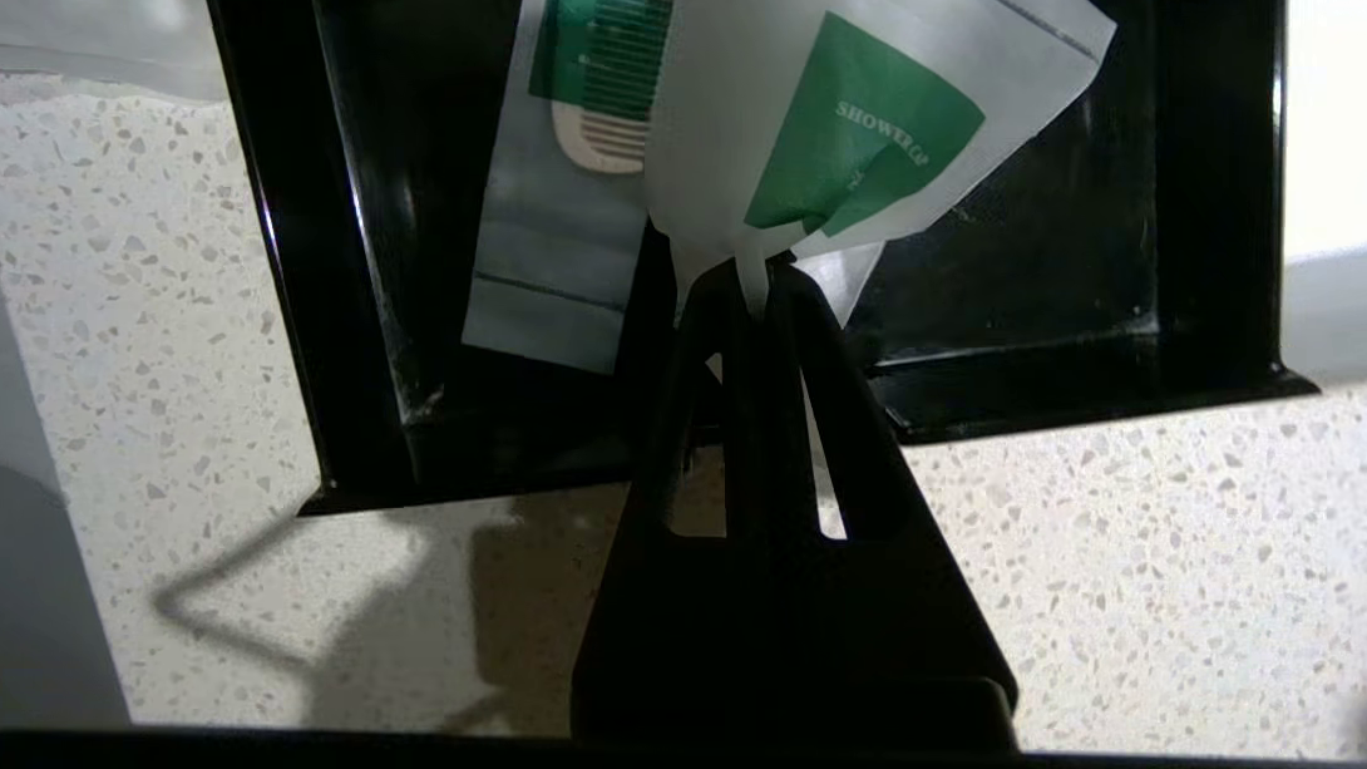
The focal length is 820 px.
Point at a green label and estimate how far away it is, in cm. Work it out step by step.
Position in the image: (877, 127)
Edge pixels: (838, 232), (908, 57)
Size in the image = sqrt((908 - 838)^2 + (232 - 57)^2) = 188 px
Real size ≈ 2.5 cm
Distance = focal length * real size / size in the image = 820 * 2.5 / 188 = 10.9 cm
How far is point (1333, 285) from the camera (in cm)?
21.2
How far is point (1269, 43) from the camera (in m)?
0.16
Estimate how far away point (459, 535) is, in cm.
22.8
